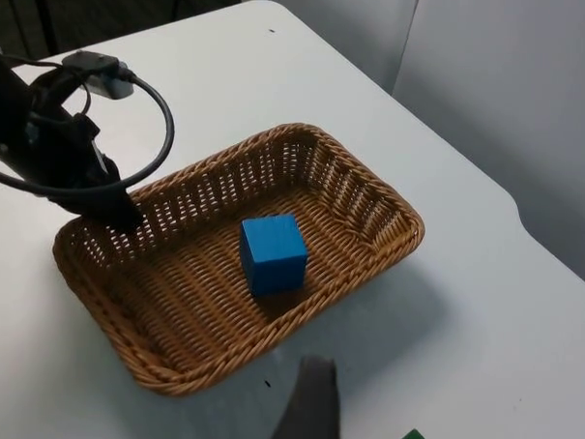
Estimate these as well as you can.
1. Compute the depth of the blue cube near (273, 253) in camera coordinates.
0.512 m
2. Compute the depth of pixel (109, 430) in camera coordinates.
0.460 m
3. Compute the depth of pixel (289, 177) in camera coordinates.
0.648 m
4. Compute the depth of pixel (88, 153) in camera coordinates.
0.442 m
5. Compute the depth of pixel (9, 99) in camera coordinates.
0.404 m
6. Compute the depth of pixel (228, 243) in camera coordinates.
0.584 m
